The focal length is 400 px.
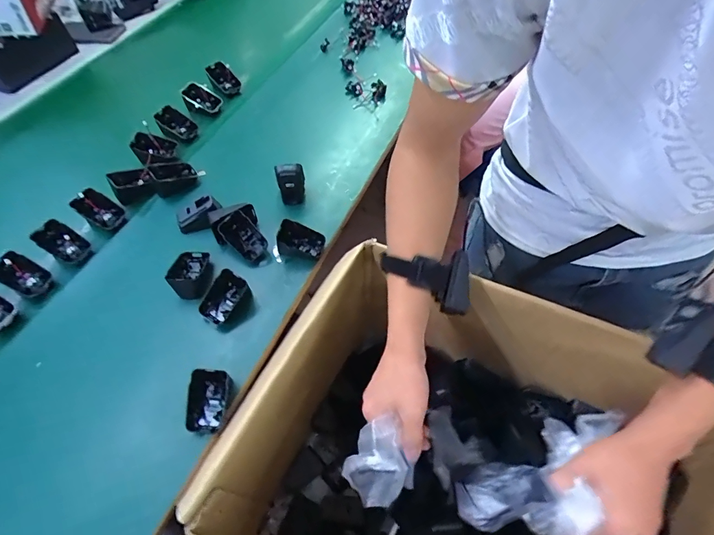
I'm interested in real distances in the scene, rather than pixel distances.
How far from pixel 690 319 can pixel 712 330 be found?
17 millimetres

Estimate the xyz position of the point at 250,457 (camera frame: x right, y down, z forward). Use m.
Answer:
(-0.113, 0.203, 0.426)

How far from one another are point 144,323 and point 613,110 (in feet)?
2.24

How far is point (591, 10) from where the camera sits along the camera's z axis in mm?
229

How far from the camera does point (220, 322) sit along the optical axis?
52.3 centimetres

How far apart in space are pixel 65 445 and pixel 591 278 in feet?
2.58

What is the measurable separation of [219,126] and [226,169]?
3.13 inches

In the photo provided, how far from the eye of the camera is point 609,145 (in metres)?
0.31

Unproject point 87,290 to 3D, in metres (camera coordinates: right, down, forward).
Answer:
(-0.406, 0.035, 0.603)

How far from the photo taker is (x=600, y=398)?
0.56 metres

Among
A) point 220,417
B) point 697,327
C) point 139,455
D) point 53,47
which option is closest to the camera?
point 697,327

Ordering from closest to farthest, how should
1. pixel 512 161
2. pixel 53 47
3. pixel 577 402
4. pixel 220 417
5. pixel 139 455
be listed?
pixel 220 417, pixel 512 161, pixel 577 402, pixel 139 455, pixel 53 47

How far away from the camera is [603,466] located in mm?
378

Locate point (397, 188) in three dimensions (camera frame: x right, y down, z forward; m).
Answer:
(0.044, -0.085, 0.433)

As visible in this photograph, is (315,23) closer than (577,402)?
No

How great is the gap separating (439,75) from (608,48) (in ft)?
0.37

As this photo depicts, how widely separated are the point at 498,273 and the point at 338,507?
1.354 feet

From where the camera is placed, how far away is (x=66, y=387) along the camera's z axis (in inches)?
23.09

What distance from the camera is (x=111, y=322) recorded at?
631 mm

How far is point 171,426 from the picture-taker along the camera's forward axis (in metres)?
0.68

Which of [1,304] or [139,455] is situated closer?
[1,304]

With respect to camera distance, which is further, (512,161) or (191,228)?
(191,228)

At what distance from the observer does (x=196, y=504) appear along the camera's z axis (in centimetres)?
35.6
